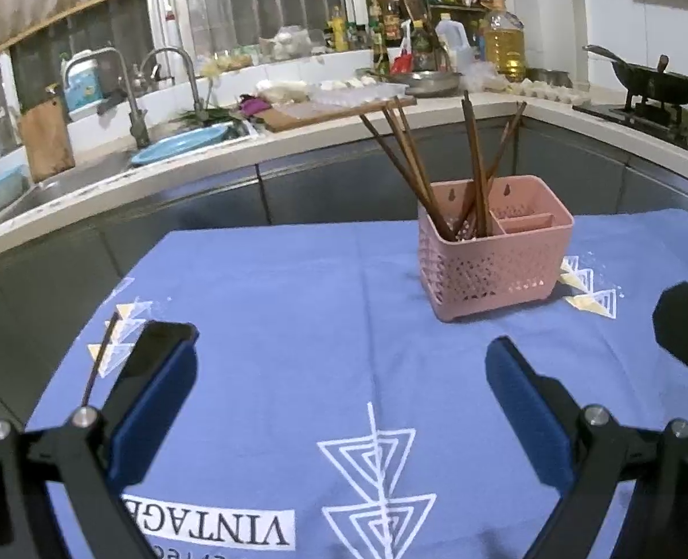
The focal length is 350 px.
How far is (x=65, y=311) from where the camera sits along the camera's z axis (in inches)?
26.63

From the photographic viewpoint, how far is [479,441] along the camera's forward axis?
263 millimetres

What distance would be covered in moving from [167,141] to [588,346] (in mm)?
1054

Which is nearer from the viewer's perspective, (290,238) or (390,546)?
(390,546)

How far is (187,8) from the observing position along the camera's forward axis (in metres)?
0.92

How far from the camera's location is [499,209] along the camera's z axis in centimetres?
39.4

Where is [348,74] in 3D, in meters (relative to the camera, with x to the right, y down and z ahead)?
(0.019, -0.728, 1.115)

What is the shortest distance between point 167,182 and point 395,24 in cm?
105.3

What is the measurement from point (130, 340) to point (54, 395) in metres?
0.13

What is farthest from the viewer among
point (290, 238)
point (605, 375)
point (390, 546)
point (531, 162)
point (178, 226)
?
point (531, 162)

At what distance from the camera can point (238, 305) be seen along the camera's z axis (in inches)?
16.88

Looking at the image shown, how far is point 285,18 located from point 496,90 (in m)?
0.88

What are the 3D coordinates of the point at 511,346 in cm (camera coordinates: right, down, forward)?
(5.1, 2.2, 10.0)

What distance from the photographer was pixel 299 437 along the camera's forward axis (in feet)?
0.94

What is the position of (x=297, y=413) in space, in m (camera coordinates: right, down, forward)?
(-0.042, 0.122, 0.305)

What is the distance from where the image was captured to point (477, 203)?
0.36 metres

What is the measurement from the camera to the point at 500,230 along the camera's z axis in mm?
348

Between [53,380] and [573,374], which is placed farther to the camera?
[53,380]

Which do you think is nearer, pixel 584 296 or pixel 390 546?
pixel 390 546

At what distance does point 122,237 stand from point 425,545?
2.500 ft

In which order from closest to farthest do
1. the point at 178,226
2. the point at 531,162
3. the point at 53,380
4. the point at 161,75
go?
the point at 53,380
the point at 178,226
the point at 531,162
the point at 161,75

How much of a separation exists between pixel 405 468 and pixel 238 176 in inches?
24.99

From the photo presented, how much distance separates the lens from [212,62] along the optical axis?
0.97 metres
